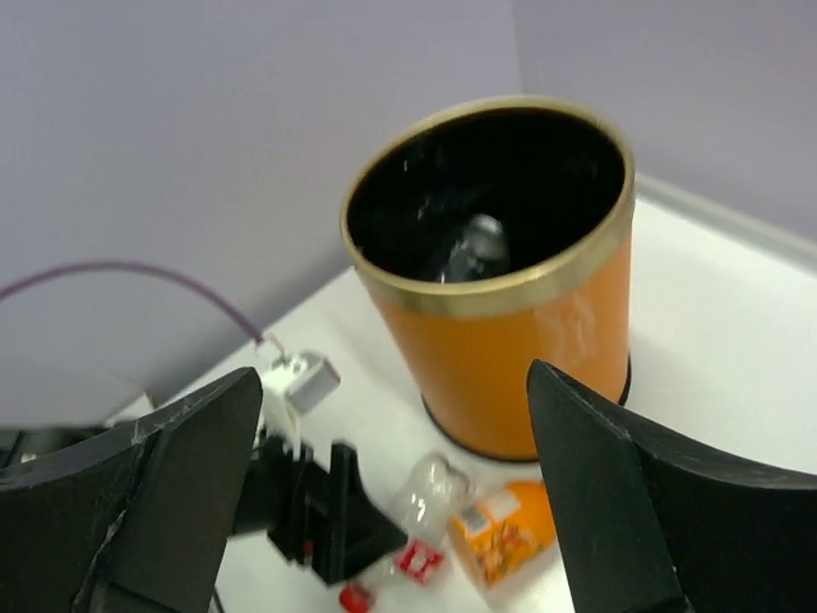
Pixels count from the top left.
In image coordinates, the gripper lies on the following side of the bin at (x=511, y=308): left.
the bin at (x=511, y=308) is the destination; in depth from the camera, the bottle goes closer
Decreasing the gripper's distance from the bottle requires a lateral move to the right.
